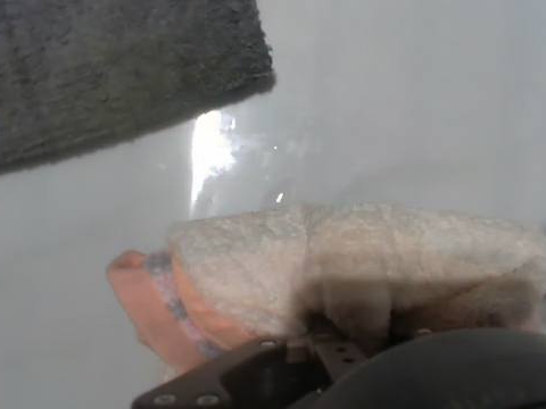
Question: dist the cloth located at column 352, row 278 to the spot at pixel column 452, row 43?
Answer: approximately 6.1 in

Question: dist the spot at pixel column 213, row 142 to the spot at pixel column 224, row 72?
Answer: approximately 1.5 in

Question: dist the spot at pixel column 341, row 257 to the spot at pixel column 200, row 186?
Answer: approximately 4.5 in

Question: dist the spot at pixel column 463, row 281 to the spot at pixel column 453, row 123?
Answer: approximately 4.8 in

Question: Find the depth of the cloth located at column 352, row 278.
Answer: approximately 5.9 in

